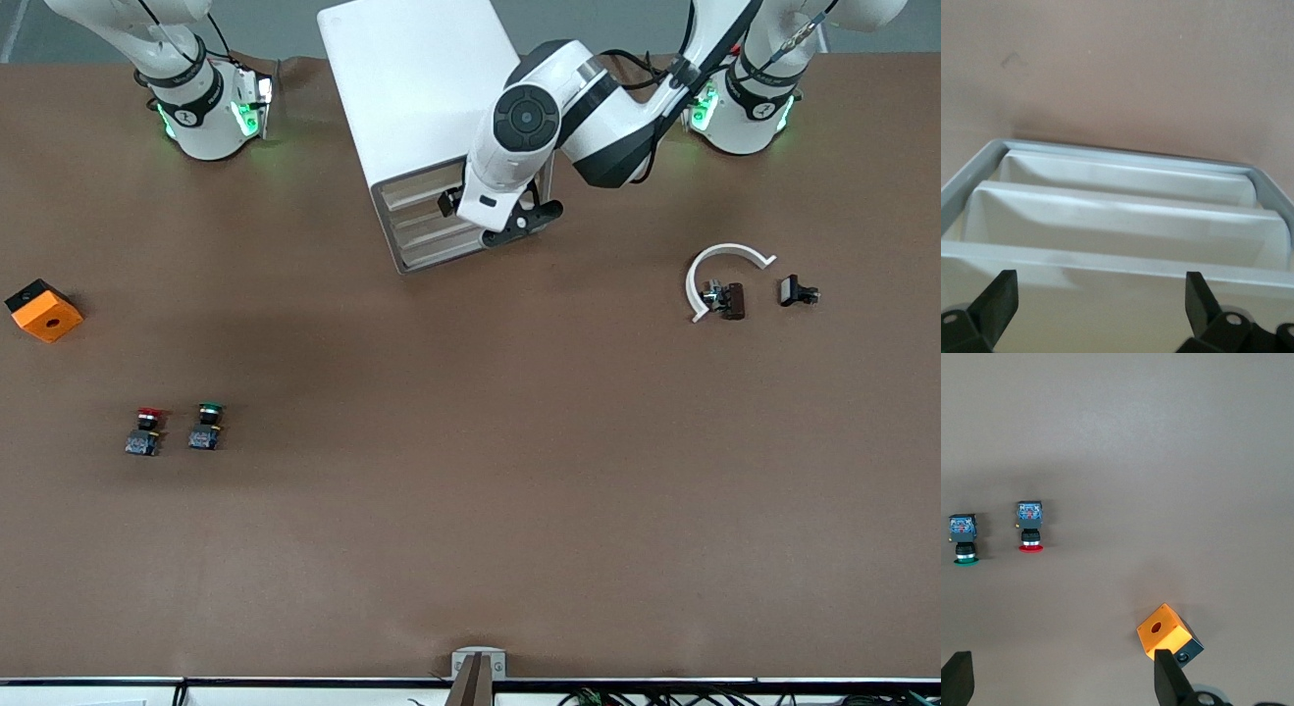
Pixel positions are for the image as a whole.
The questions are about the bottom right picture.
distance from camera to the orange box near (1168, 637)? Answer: 48.3 cm
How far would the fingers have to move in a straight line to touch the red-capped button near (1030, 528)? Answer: 32.9 cm
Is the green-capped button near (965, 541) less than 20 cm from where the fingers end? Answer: no
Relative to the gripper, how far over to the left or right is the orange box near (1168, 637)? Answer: right by 14.6 cm
